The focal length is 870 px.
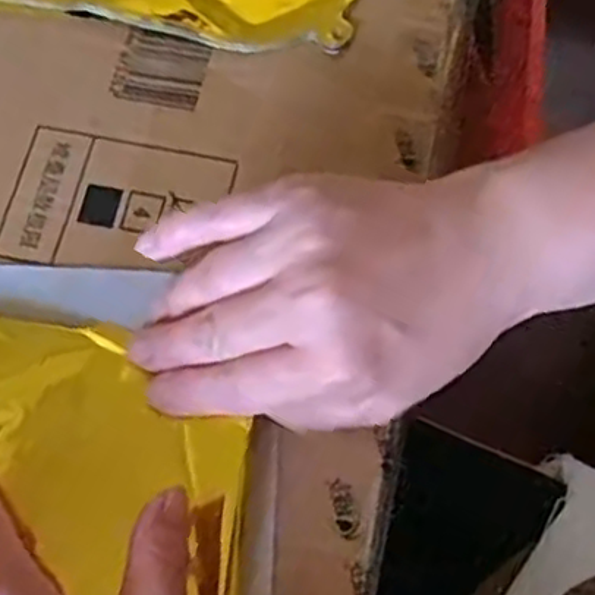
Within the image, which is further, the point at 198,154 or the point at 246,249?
the point at 198,154

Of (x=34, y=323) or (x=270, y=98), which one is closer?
(x=34, y=323)

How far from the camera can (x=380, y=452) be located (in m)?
0.327

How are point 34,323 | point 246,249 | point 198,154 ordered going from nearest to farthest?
point 246,249 → point 34,323 → point 198,154

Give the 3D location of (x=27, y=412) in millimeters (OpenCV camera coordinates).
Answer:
(-99, 42, 312)

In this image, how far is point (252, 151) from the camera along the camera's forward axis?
1.223ft

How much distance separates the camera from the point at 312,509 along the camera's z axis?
313mm

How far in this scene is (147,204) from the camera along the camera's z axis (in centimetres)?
36.1

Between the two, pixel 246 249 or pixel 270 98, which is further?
pixel 270 98

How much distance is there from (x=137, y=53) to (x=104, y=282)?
11.6 centimetres

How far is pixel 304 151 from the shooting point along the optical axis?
0.377 metres

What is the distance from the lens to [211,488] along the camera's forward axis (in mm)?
307

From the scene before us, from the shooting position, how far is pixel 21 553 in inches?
10.45

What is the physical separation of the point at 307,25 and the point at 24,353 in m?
0.196

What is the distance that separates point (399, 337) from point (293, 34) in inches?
7.32

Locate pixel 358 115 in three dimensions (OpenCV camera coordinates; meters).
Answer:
(0.026, -0.080, 0.383)

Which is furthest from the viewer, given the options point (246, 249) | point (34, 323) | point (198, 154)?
point (198, 154)

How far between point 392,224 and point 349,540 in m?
0.115

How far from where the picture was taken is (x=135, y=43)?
39.4 cm

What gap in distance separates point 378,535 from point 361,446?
0.106ft

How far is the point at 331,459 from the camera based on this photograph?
1.053ft

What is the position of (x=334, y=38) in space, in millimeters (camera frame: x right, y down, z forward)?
(16, -117, 397)

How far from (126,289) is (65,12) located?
0.146m
